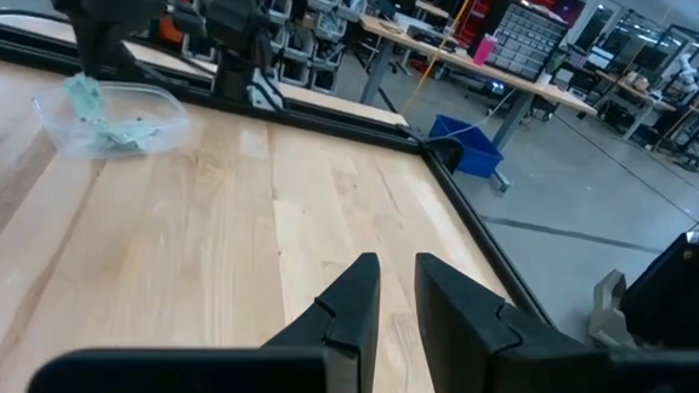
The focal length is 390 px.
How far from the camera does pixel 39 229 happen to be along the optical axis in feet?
1.116

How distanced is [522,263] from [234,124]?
6.416 feet

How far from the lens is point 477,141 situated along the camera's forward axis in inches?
116.49

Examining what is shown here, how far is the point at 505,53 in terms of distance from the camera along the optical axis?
237.5 cm

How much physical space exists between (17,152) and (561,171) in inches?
156.06

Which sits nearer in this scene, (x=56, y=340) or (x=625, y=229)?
(x=56, y=340)

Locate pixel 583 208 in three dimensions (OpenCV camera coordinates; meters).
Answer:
(1.850, 0.092, 3.094)

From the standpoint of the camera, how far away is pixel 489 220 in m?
2.407

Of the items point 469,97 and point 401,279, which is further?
point 469,97

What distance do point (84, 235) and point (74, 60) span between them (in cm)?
34.2

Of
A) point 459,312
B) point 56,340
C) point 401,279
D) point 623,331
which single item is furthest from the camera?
point 623,331

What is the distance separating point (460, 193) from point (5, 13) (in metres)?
0.761

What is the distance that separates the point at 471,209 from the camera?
624 mm

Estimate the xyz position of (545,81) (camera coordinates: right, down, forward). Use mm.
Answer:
(1312, -767, 2630)

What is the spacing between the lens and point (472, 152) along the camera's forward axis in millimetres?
2771

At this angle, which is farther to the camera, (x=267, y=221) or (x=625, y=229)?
(x=625, y=229)

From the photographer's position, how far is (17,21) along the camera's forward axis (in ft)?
1.990

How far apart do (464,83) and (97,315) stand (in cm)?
454.4

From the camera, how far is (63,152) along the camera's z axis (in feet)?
1.405

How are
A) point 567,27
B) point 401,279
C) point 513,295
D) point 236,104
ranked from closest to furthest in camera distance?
point 401,279 → point 513,295 → point 236,104 → point 567,27

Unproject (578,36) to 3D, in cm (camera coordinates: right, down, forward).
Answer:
(286.5, -199.7, 491.0)

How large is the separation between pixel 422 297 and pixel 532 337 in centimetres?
3.6

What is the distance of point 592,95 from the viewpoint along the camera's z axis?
199.84 inches
